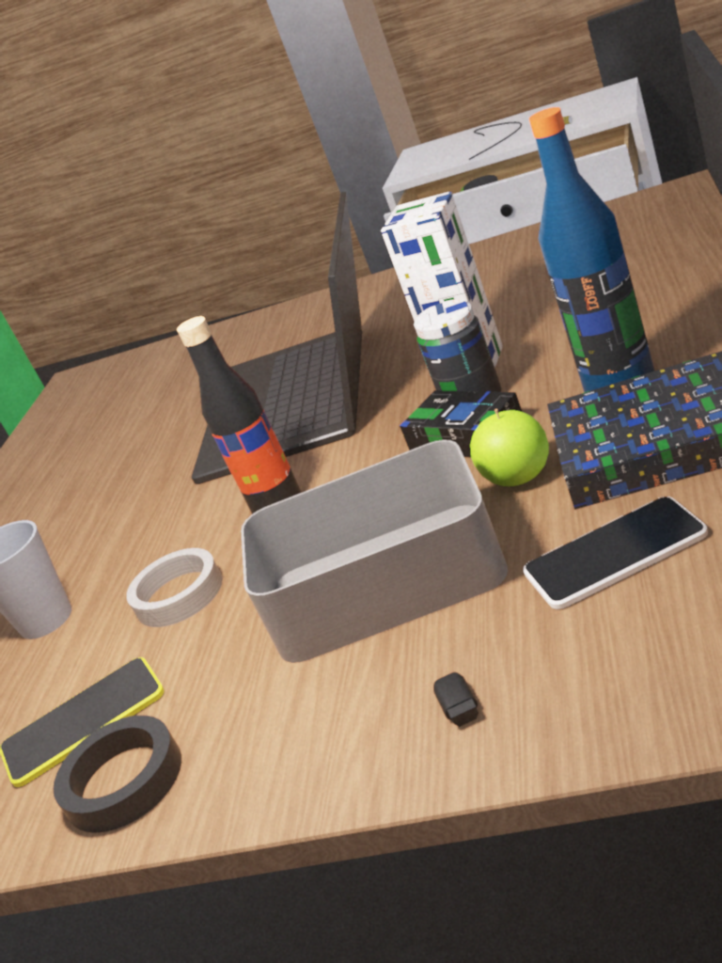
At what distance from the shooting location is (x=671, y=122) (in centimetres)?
272.7

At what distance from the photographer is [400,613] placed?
96.7cm

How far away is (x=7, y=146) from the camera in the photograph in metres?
4.155

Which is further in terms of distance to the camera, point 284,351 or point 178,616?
point 284,351

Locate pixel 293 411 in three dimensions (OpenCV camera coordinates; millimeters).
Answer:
(-84, -88, 1393)

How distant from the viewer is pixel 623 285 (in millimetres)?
1090

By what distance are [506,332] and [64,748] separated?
0.737 m

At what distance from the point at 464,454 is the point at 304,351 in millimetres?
448

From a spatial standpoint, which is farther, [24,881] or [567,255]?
[567,255]

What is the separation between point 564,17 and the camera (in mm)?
3506

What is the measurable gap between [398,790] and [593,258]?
0.544 meters

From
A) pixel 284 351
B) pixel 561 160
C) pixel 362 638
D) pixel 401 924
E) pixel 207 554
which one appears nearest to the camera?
pixel 362 638

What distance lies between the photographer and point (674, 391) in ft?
3.488

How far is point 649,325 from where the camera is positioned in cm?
127.1

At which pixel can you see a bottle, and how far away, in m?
[238,422], 1.143 m

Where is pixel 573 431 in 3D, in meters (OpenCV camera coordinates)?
(0.205, -0.048, 1.069)

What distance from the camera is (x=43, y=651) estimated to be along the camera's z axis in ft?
3.780

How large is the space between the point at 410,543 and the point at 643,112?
6.410ft
